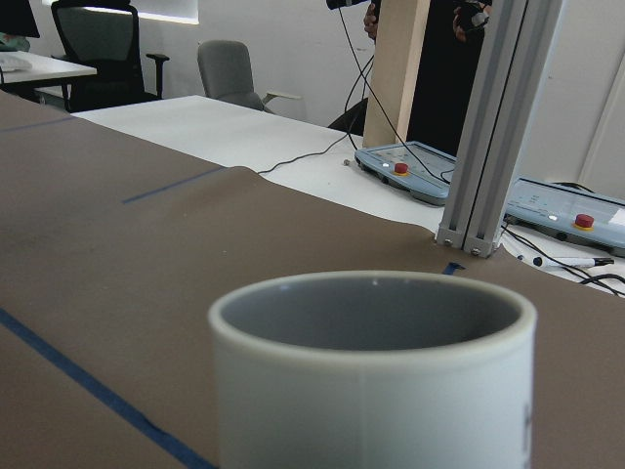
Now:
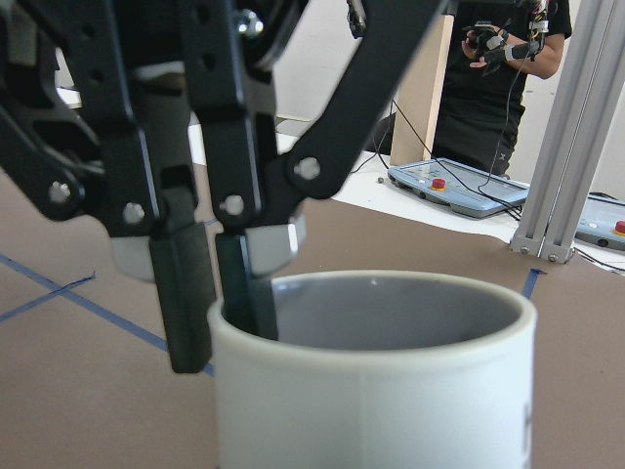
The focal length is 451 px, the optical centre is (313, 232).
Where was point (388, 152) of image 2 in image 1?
[360, 133]
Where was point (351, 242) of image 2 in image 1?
[269, 227]
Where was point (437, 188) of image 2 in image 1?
[400, 172]
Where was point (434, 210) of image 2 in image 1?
[392, 196]
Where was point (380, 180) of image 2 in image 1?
[346, 162]
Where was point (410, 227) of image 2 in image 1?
[340, 213]
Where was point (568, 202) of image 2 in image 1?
[490, 193]
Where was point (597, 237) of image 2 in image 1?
[555, 230]
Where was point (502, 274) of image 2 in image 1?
[418, 266]
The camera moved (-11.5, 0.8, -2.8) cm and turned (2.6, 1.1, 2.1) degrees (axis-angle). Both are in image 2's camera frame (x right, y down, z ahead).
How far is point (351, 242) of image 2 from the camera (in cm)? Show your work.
In image 1: (269, 227)
Lens distortion: small
Without the rotation = (269, 227) rotated by (-2.6, -1.1, -2.1) degrees = (260, 249)
Disparity in x = 260 - 351 = -91 px
Pixels from centre = 260 - 313 = -53 px
Depth = (focal length * move right - pixels from centre * move ahead) / disparity = (451 * (-11.5) - (-53) * (-2.8)) / (-91) = (-5186.5 - 148.4) / (-91) = -5334.9 / (-91) = 58.6 cm
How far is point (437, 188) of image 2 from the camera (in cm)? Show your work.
In image 1: (400, 172)
Lens distortion: small
Without the rotation = (400, 172) rotated by (-2.6, -1.1, -2.1) degrees = (389, 190)
Disparity in x = 389 - 437 = -48 px
Pixels from centre = 389 - 313 = 76 px
Depth = (focal length * move right - pixels from centre * move ahead) / disparity = (451 * (-11.5) - 76 * (-2.8)) / (-48) = (-5186.5 - (-212.8)) / (-48) = -4973.7 / (-48) = 103.6 cm
